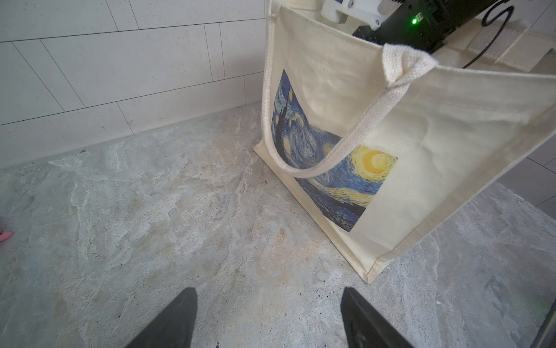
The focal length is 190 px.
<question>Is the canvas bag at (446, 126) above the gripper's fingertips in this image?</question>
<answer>Yes.</answer>
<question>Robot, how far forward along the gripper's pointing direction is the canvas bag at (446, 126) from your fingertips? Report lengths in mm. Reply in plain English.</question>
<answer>Still 96 millimeters.</answer>
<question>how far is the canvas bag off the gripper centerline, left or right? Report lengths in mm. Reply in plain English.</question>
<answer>My estimate is 142 millimeters right.</answer>
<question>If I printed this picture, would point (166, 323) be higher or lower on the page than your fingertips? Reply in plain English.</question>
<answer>Point (166, 323) is lower in the picture.</answer>
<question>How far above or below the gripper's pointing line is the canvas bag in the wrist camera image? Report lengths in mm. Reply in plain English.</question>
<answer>55 millimeters up.</answer>
